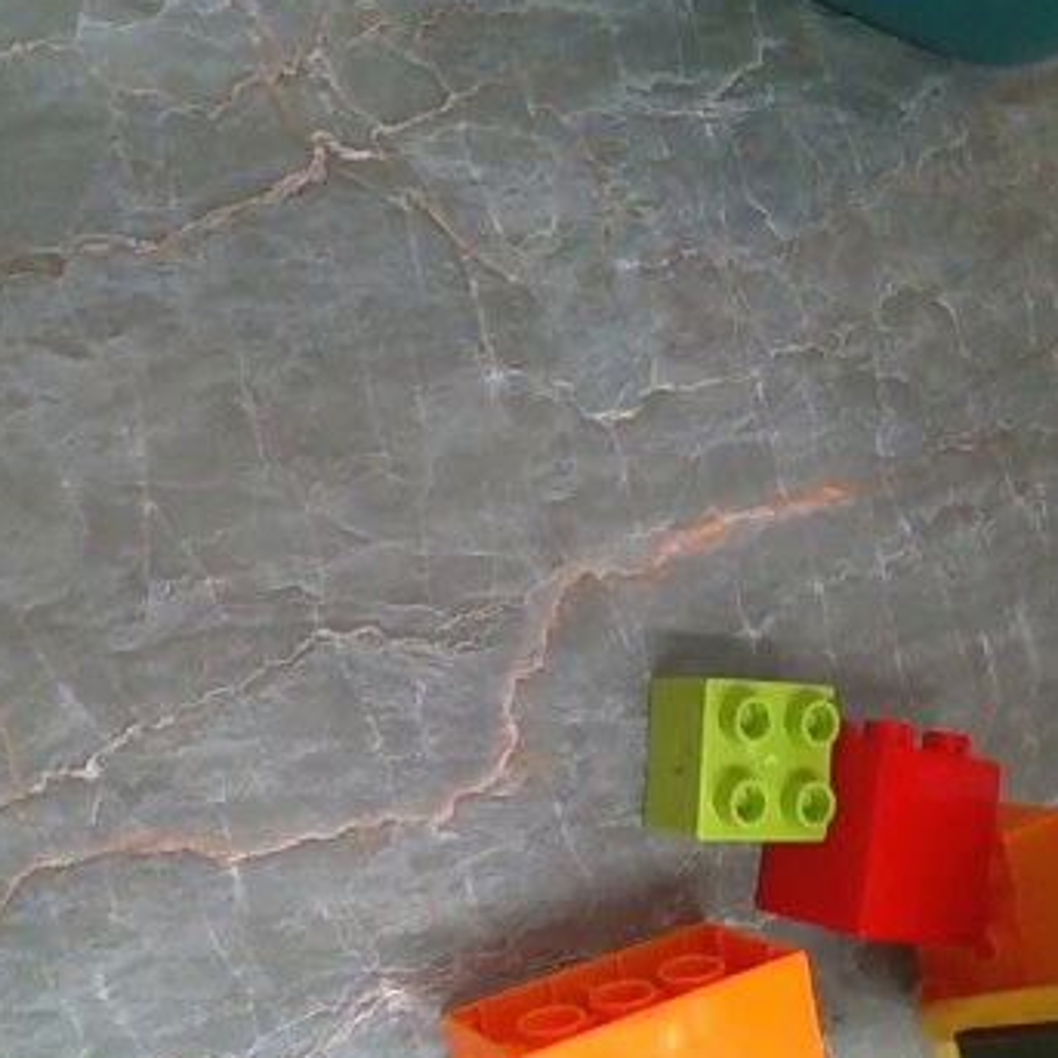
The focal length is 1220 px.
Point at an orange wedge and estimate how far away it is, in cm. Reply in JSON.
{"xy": [643, 1044], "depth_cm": 21.6}
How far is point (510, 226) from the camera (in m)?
0.238
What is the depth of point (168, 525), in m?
0.216
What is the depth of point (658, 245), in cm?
25.0
